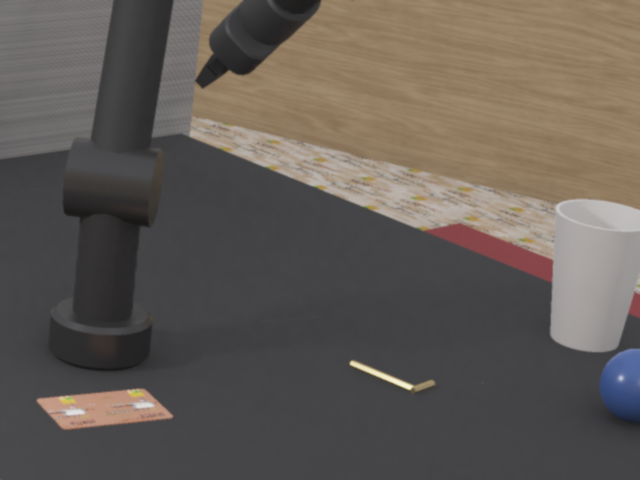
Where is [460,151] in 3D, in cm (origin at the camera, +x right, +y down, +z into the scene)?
(35.9, -22.6, 530.4)

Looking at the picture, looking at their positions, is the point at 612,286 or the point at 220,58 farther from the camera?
the point at 220,58

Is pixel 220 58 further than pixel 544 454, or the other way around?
pixel 220 58

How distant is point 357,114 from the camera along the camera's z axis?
5406 millimetres

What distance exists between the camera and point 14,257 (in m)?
1.79

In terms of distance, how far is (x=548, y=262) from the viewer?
10.515 ft

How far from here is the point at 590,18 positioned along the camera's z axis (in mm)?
5070

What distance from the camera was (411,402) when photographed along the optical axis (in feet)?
5.18

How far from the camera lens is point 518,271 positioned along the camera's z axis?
6.272 feet

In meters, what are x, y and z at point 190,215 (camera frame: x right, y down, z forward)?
(-0.122, -0.023, 1.957)

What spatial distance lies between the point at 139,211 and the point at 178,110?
0.69 metres

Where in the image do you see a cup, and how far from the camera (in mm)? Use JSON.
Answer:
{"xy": [593, 272], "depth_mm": 1703}

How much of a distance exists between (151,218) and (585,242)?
0.37 m

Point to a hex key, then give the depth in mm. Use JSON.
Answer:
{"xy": [392, 379], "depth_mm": 1610}

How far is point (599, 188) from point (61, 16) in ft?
10.66

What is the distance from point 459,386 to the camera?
5.325 ft

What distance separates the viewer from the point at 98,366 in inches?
61.50

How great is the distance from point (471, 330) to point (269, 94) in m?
3.79

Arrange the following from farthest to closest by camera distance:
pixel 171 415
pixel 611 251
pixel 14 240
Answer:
pixel 14 240 → pixel 611 251 → pixel 171 415
